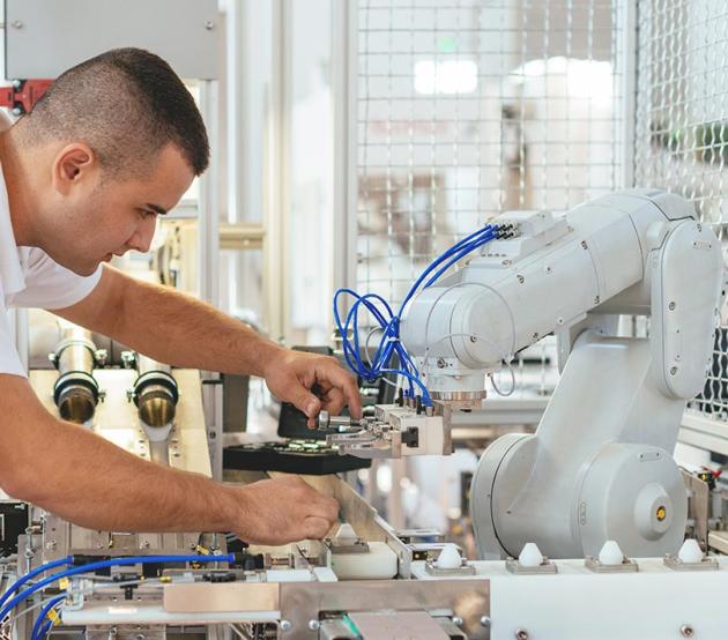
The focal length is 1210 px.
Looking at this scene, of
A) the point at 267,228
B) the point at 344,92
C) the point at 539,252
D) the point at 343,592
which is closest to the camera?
the point at 343,592

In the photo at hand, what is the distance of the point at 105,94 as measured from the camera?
5.51ft

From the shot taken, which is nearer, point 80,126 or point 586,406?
point 80,126

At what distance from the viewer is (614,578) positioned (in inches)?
61.2

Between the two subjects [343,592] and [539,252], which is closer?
[343,592]

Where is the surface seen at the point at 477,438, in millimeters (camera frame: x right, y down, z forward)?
(376, 392, 3992)

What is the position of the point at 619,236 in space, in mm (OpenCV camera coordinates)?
(429, -141, 2025)

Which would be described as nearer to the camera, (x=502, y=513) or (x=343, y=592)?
(x=343, y=592)

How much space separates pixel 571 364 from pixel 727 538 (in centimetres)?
43

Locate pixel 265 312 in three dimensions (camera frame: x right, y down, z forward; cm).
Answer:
(-35, -3, 431)

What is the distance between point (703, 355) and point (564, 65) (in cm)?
148

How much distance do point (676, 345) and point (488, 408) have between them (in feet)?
3.28

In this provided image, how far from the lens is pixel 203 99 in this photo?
8.96 feet

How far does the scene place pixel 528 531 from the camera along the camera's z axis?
6.79 ft

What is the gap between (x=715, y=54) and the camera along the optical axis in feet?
8.96

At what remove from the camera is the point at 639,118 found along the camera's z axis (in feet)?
10.2

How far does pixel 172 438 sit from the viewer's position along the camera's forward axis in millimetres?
2424

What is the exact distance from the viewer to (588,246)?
198cm

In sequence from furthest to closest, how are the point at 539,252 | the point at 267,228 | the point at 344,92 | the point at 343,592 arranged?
the point at 267,228, the point at 344,92, the point at 539,252, the point at 343,592

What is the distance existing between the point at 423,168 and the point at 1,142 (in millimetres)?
1853

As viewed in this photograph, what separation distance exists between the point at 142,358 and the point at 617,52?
4.85 feet

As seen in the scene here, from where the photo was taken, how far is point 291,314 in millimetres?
4281

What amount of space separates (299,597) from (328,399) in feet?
2.14
